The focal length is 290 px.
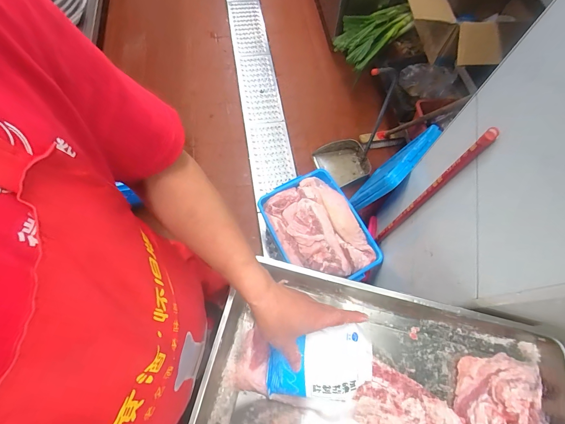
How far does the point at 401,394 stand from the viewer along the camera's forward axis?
0.473 meters

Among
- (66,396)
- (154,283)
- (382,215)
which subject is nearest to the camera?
(66,396)

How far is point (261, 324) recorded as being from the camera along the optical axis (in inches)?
15.51

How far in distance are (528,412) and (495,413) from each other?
0.048 m

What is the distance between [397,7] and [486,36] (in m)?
0.848

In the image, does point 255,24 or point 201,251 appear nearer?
point 201,251

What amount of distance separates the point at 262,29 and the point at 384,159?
4.220ft

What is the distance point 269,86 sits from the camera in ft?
6.233

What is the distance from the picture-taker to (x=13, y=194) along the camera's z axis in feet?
0.554

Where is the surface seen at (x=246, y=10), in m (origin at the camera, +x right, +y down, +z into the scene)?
(-0.264, -1.471, 2.145)

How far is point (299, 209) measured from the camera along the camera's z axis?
1220mm

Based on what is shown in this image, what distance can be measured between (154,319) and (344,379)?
306 millimetres

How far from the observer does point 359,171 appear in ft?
5.534

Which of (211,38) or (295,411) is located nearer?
(295,411)

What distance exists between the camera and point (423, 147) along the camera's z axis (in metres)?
1.169

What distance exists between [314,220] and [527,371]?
2.700 feet

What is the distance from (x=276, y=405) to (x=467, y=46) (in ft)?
4.247

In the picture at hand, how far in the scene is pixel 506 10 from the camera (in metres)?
1.350

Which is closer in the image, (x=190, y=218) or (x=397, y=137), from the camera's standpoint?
(x=190, y=218)

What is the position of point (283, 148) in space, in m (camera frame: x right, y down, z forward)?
(0.009, -0.371, 1.717)

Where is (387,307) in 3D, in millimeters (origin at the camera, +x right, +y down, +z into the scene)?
(200, 181, 557)

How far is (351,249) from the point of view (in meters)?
1.203

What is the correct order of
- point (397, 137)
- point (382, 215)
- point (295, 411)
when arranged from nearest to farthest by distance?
point (295, 411) < point (382, 215) < point (397, 137)
